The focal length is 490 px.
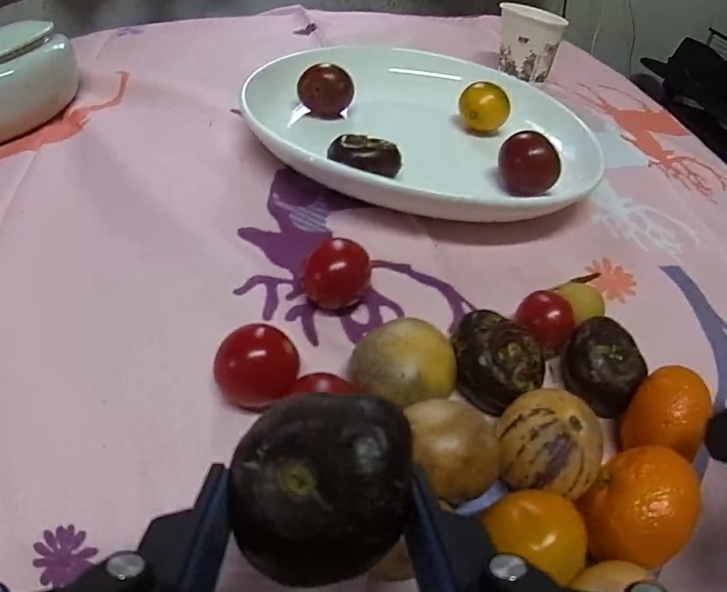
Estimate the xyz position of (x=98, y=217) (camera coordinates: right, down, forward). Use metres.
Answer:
(-0.147, -0.048, 0.242)

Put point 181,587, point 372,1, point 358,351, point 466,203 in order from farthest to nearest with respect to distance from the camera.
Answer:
point 372,1
point 466,203
point 358,351
point 181,587

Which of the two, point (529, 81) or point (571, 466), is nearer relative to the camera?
point (571, 466)

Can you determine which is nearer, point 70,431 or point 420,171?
point 70,431

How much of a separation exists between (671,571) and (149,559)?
18.9 cm

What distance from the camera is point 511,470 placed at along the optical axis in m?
0.148

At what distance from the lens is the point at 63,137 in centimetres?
30.6

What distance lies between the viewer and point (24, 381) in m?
0.166

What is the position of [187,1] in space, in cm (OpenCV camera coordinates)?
(-35.1, -64.3, 85.0)

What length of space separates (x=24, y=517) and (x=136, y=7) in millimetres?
1046

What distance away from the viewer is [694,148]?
415 mm

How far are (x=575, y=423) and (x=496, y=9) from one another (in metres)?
1.197

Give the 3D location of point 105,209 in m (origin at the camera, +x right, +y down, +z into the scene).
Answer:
(-0.146, -0.053, 0.247)

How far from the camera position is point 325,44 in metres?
0.454

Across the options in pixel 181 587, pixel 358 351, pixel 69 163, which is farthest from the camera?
pixel 69 163

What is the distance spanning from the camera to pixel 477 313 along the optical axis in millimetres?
196

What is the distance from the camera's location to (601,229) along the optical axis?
0.294 m

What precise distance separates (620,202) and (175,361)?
0.318 m

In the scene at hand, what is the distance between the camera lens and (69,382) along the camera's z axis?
17.1 centimetres

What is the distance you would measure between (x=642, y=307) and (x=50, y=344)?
30.5cm

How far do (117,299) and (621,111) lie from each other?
1.685 ft

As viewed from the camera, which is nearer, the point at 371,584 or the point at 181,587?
the point at 181,587

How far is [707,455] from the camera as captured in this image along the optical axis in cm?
18.3
